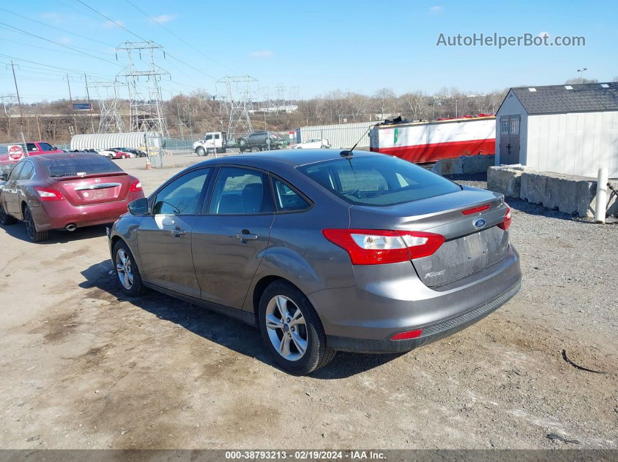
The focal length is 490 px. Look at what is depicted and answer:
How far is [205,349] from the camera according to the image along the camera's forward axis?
14.5 ft

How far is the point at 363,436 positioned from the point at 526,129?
15664 mm

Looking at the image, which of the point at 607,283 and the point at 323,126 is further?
the point at 323,126

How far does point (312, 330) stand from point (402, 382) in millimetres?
786

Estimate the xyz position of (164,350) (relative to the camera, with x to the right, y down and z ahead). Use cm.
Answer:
(-131, 108, 447)

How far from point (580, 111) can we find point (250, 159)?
15.7 metres

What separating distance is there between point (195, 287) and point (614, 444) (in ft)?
11.4

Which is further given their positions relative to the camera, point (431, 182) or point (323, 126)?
point (323, 126)

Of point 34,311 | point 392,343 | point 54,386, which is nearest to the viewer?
point 392,343

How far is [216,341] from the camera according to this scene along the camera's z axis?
458 centimetres

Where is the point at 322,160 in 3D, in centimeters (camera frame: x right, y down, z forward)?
(12, -61, 423)

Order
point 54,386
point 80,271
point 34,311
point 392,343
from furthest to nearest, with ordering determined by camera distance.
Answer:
1. point 80,271
2. point 34,311
3. point 54,386
4. point 392,343

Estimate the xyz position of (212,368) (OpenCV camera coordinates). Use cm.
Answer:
(-80, 113, 405)

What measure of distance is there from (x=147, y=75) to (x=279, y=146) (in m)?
30.2

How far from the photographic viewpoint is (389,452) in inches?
112

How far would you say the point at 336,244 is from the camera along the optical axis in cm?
333

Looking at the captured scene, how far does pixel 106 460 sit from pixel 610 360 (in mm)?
3639

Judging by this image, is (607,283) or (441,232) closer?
(441,232)

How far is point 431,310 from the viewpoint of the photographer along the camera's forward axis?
10.7 ft

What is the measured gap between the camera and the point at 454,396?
11.2 ft

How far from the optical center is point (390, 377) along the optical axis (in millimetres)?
3725

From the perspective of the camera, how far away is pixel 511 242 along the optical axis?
7.62 metres

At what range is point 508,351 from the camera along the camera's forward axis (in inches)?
158
